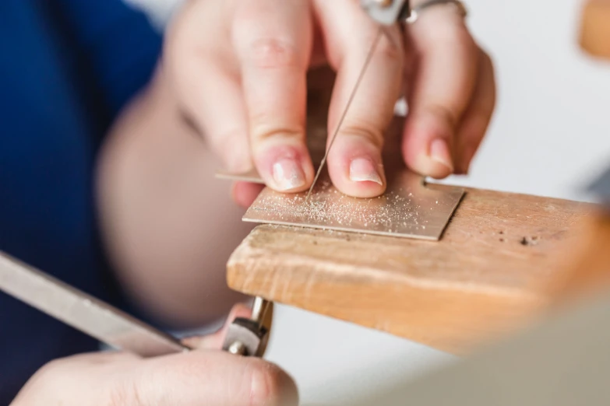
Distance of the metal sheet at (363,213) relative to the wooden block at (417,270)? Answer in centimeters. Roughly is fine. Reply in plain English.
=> The wooden block at (417,270) and the metal sheet at (363,213) sit about 3 cm from each other.
